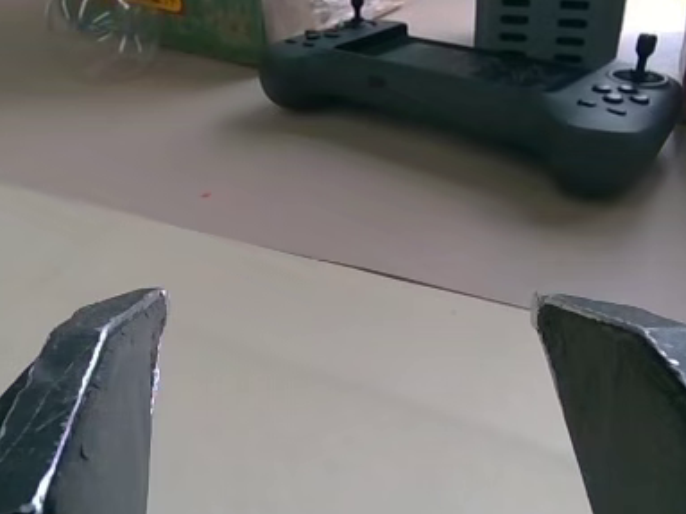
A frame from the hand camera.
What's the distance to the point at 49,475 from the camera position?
Approximately 6.1 cm.

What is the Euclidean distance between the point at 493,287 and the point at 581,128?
Approximately 7.7 cm.

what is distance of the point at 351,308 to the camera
Approximately 25.2 cm.

